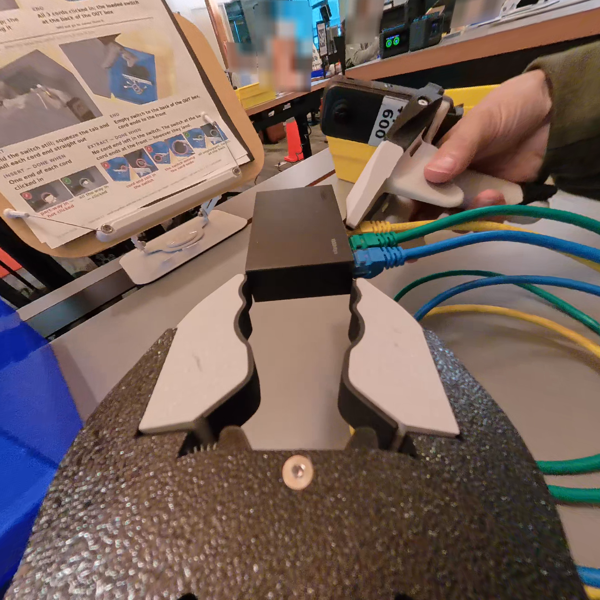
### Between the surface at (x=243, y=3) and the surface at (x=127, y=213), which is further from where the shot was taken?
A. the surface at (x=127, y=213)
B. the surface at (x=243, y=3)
B.

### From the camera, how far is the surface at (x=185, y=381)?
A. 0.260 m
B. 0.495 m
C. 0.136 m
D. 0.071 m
D.

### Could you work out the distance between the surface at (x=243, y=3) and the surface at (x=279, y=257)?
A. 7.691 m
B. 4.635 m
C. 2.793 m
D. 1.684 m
A.

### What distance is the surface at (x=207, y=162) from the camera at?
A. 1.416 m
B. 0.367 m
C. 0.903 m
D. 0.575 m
B.

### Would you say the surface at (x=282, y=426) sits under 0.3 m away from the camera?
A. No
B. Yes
B.

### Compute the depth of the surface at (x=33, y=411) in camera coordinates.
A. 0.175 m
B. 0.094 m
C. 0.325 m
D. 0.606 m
A.

